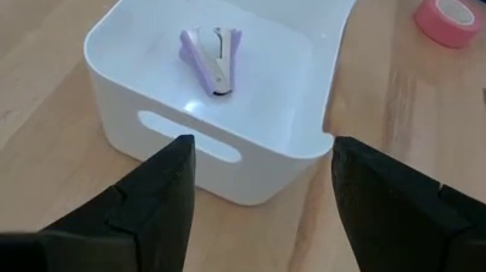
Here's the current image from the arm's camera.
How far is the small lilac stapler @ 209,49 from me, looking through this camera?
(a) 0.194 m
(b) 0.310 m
(b) 0.310 m
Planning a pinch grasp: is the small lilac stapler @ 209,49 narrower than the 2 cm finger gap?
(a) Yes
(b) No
(b) No
